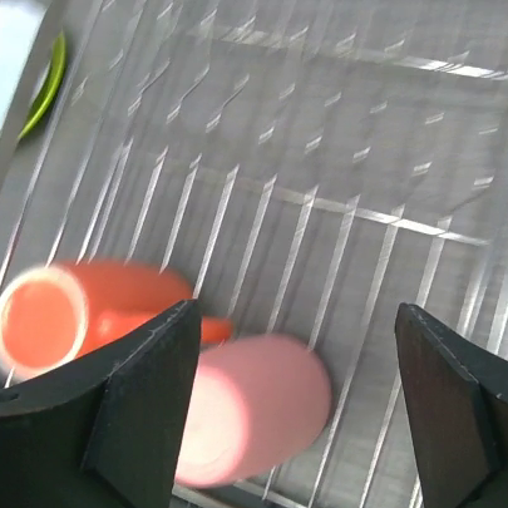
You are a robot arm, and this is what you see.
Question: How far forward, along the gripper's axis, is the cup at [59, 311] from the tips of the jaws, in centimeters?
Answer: 5.5 centimeters.

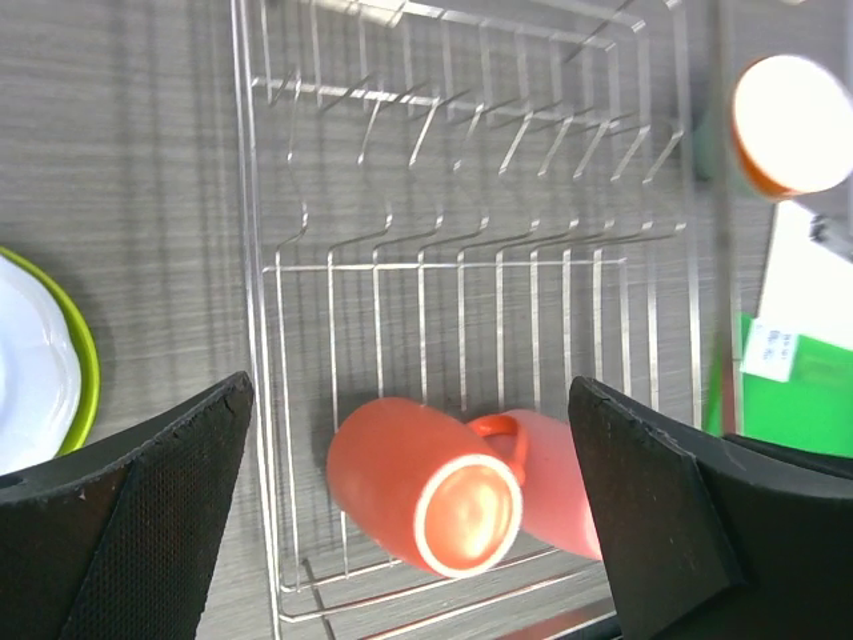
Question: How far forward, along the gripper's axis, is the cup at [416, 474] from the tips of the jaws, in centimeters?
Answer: 1.7 centimeters.

